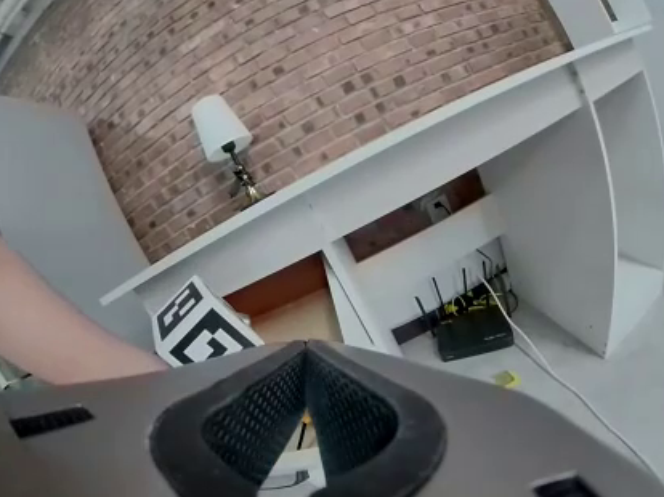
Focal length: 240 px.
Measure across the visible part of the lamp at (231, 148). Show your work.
Actual span ≈ 14.4 cm
Endpoints: (214, 161), (251, 135)
Span in the image = √((251 − 214)² + (161 − 135)²) = 45 px
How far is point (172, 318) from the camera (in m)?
0.185
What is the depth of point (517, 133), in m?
0.281
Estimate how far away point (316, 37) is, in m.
0.770
